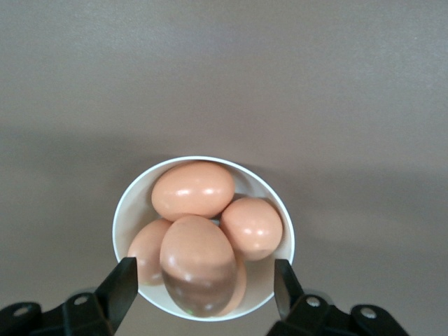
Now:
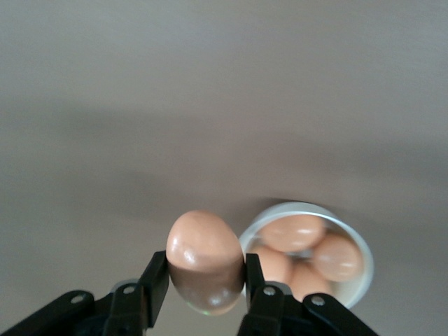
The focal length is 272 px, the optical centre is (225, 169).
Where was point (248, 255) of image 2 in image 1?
on the gripper
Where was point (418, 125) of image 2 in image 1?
[349, 50]
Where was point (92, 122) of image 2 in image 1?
out of view
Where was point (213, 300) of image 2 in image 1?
moved
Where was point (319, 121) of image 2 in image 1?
[225, 45]
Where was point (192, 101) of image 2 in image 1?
[59, 18]
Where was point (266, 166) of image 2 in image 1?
[162, 110]
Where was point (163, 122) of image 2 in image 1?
[22, 49]
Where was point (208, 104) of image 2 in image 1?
[81, 22]
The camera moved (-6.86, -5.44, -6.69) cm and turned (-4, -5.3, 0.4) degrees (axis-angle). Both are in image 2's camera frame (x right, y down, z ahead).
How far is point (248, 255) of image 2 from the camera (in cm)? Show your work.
Match in image 1: it moves with the camera, so can't triangulate
Estimated depth: about 15.2 cm
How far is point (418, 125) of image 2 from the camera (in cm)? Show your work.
Match in image 1: (349, 50)
Lens distortion: small
With the camera's turn undone = (349, 50) rotated by (4, 5.3, -0.4) degrees = (385, 19)
Parallax in y = 19 - 125 = -106 px
Pixels from centre = 19 - 169 = -150 px
Depth = (focal length * move down - pixels from centre * move ahead) / parallax = (272 * (-5.44) - (-150) * (-6.69)) / (-106) = (-1479.68 - 1003.5) / (-106) = -2483.18 / (-106) = 23.4 cm
